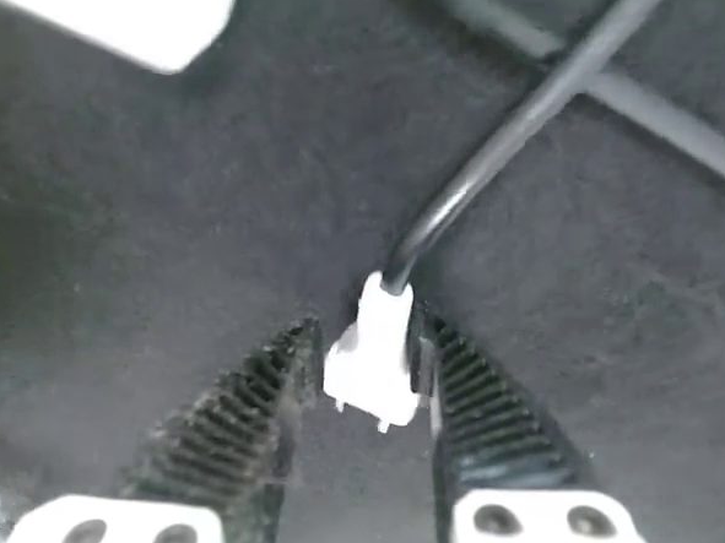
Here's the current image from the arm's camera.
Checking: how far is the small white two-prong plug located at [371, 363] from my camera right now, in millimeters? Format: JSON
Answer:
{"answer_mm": 122}
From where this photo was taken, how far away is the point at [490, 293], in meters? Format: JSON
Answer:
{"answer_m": 0.122}
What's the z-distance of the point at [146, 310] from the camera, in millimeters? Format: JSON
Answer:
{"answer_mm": 137}
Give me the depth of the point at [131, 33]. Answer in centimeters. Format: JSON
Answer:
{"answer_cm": 9.5}
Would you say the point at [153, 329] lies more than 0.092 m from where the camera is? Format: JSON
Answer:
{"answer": true}
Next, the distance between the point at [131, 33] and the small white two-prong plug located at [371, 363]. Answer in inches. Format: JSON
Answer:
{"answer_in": 3.1}
